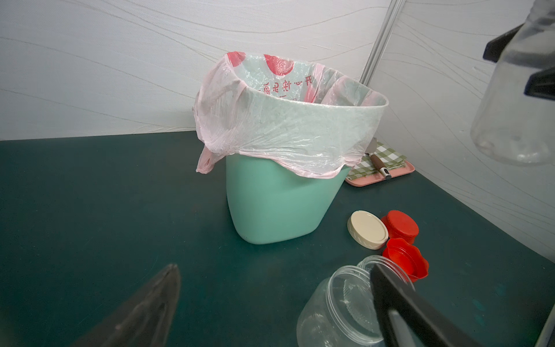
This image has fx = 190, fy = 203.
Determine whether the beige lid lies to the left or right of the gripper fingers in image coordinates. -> right
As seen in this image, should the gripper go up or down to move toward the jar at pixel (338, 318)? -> down
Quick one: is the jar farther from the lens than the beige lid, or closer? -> closer
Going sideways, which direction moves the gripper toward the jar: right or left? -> right
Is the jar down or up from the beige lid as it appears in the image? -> down
